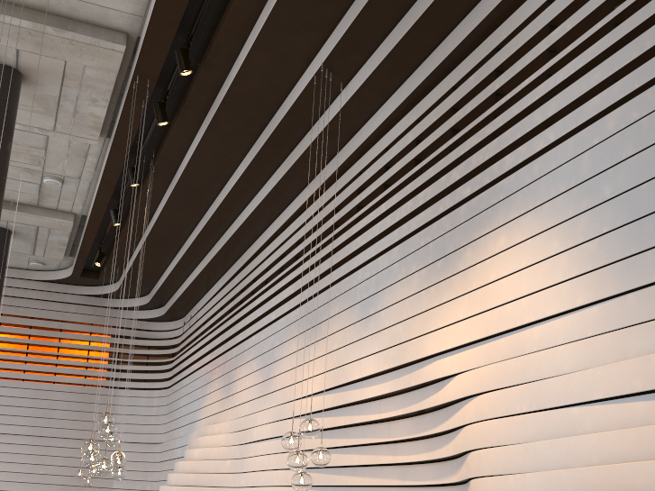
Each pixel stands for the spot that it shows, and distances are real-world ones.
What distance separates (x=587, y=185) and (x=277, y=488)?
5.28 meters

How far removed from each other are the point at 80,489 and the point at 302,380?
28.0 ft

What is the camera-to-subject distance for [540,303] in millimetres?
4747

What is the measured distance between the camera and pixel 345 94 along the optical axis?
7567 millimetres

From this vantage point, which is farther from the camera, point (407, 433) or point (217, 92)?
point (217, 92)

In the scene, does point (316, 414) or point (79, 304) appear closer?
point (316, 414)

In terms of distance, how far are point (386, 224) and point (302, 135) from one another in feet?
6.65

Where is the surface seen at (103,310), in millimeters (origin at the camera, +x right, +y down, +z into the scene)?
(-4573, 1316, 15978)

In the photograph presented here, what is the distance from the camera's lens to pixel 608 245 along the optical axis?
4.30 m

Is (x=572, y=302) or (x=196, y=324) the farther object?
(x=196, y=324)

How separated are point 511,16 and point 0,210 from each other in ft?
17.1

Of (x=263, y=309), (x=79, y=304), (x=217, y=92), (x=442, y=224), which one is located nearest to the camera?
(x=442, y=224)

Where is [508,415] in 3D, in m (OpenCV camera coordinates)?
(1.11, 1.05, 4.85)

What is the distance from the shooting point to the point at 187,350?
14.3 m

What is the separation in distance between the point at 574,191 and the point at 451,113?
1.96 metres

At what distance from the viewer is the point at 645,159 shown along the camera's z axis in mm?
4184

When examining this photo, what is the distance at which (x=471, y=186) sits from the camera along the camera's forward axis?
576 cm

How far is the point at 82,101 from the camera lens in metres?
8.96

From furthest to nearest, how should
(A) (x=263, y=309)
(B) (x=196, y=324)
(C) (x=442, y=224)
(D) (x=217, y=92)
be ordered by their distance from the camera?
(B) (x=196, y=324), (A) (x=263, y=309), (D) (x=217, y=92), (C) (x=442, y=224)

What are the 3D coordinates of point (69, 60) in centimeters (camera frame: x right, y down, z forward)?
(-261, -186, 820)

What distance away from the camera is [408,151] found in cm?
720

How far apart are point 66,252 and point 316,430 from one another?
965 cm

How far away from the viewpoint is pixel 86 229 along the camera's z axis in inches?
501
